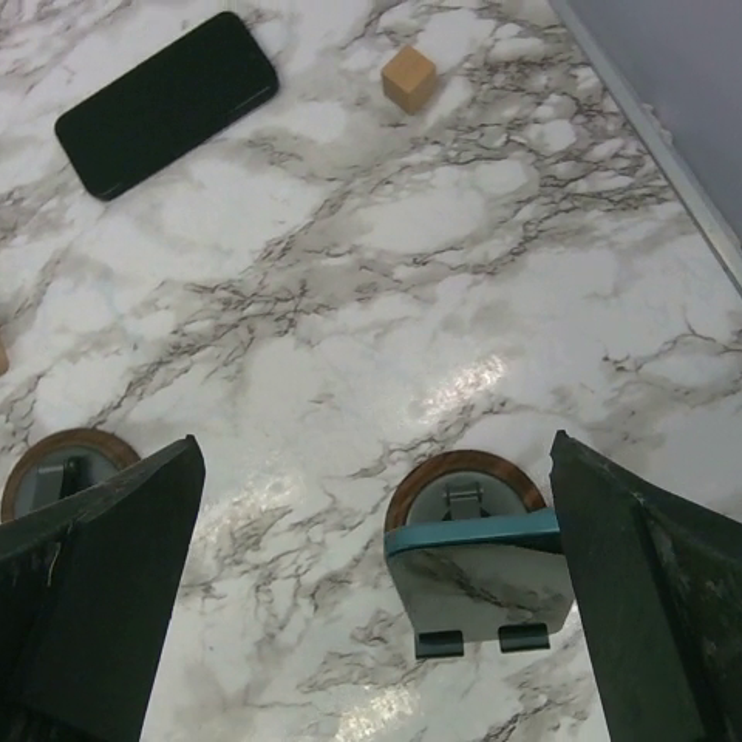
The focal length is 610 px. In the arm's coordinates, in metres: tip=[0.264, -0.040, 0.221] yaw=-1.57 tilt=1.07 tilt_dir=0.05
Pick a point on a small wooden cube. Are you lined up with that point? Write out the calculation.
Small wooden cube: at (411, 73)
Going straight down, the gripper lands at: (421, 476)
Offset right in the image ≈ -0.002 m
Offset up in the image ≈ 0.243 m
Image right, in the arm's axes = (cos(yaw), sin(yaw)) = (cos(-1.57), sin(-1.57)) = (0.001, -1.000)
Image up, in the arm's axes = (-sin(yaw), cos(yaw)) = (1.000, 0.001)
Move = offset right * image right + offset up * image up = -0.002 * (0.001, -1.000) + 0.243 * (1.000, 0.001) = (0.243, 0.002) m
Goal = tip + move = (0.264, -0.040) + (0.243, 0.002) = (0.507, -0.038) m
Length of the move = sqrt(0.243^2 + 0.002^2) = 0.243 m
Lined up (within 0.02 m)? 0.243 >= 0.02, so no
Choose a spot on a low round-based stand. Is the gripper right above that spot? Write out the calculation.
Low round-based stand: at (67, 462)
Going straight down, the gripper lands at: (421, 476)
Offset right in the image ≈ -0.207 m
Offset up in the image ≈ 0.009 m
Image right, in the arm's axes = (cos(yaw), sin(yaw)) = (cos(-1.57), sin(-1.57)) = (0.001, -1.000)
Image up, in the arm's axes = (-sin(yaw), cos(yaw)) = (1.000, 0.001)
Move = offset right * image right + offset up * image up = -0.207 * (0.001, -1.000) + 0.009 * (1.000, 0.001) = (0.009, 0.207) m
Goal = tip + move = (0.264, -0.040) + (0.009, 0.207) = (0.273, 0.167) m
Length of the move = sqrt(0.009^2 + 0.207^2) = 0.207 m
Lined up (within 0.02 m)? 0.207 >= 0.02, so no
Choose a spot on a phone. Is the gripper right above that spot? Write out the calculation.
Phone: at (212, 76)
Going straight down, the gripper lands at: (421, 476)
Offset right in the image ≈ -0.135 m
Offset up in the image ≈ 0.262 m
Image right, in the arm's axes = (cos(yaw), sin(yaw)) = (cos(-1.57), sin(-1.57)) = (0.001, -1.000)
Image up, in the arm's axes = (-sin(yaw), cos(yaw)) = (1.000, 0.001)
Move = offset right * image right + offset up * image up = -0.135 * (0.001, -1.000) + 0.262 * (1.000, 0.001) = (0.262, 0.135) m
Goal = tip + move = (0.264, -0.040) + (0.262, 0.135) = (0.526, 0.095) m
Length of the move = sqrt(0.262^2 + 0.135^2) = 0.295 m
Lined up (within 0.02 m)? 0.295 >= 0.02, so no
